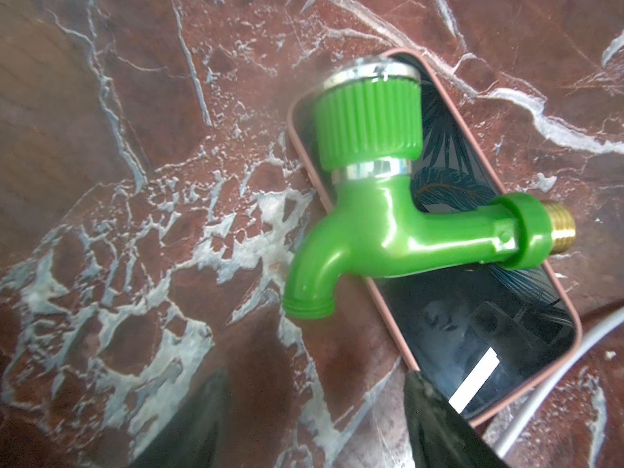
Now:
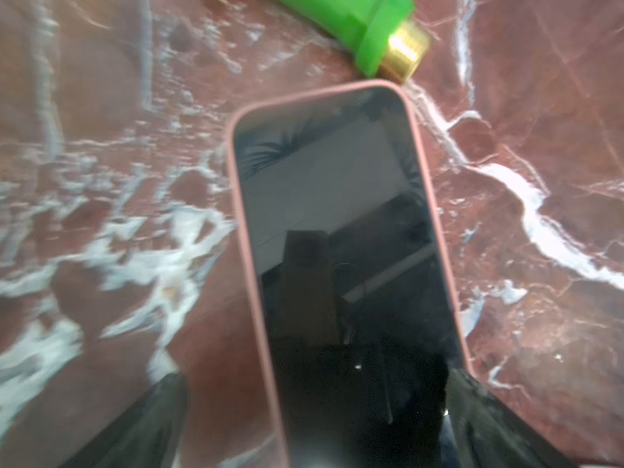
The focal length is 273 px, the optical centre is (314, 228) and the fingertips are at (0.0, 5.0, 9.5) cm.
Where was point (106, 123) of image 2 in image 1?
[178, 147]
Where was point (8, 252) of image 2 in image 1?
[123, 279]
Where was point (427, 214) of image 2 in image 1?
[464, 140]
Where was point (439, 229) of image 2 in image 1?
[478, 149]
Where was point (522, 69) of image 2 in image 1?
[494, 12]
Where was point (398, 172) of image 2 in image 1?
[425, 116]
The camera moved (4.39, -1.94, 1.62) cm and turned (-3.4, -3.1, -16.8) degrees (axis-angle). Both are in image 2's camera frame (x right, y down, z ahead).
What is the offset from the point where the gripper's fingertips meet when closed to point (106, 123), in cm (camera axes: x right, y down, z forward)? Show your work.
In image 1: (178, 147)
Lens distortion: small
Without the rotation = (178, 147) rotated by (3.4, 3.1, 16.8) degrees = (224, 97)
Disparity in x = 224 − 106 = 118 px
Pixels from centre = 224 − 314 = -90 px
Depth = (focal length × move right − pixels from centre × move ahead) ÷ disparity = (273 × 4.39 − (-90) × 1.62) ÷ 118 = (1198.47 − (-145.8)) ÷ 118 = 1344.27 ÷ 118 = 11.4 cm
Right of the camera ≈ -8.8 cm
Down from the camera ≈ -4.1 cm
From the fingertips = (right, down, depth) − fingertips = (-8.8, -4.1, 11.4) − (0.0, 5.0, 9.5) = (-8.8, -9.1, 1.9) cm
If I closed now, would that point be between the fingertips? no
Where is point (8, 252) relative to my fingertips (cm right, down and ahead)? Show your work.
In image 1: (123, 279)
Lens distortion: small
Without the rotation = (123, 279) rotated by (3.4, 3.1, 16.8) degrees = (141, 208)
Disparity in x = 141 − 8 = 133 px
Pixels from centre = 141 − 314 = -173 px
Depth = (focal length × move right − pixels from centre × move ahead) ÷ disparity = (273 × 4.39 − (-173) × 1.62) ÷ 133 = (1198.47 − (-280.26)) ÷ 133 = 1478.73 ÷ 133 = 11.1 cm
Right of the camera = (x − centre x) × depth ÷ focal length = (8 − 314) × 11.1 ÷ 273 = -12.4 cm
Down from the camera = (y − centre y) × depth ÷ focal length = (252 − 228) × 11.1 ÷ 273 = 1.0 cm
From the fingertips = (right, down, depth) − fingertips = (-12.4, 1.0, 11.1) − (0.0, 5.0, 9.5) = (-12.4, -4.0, 1.6) cm
If I closed now, would that point be between the fingertips? no
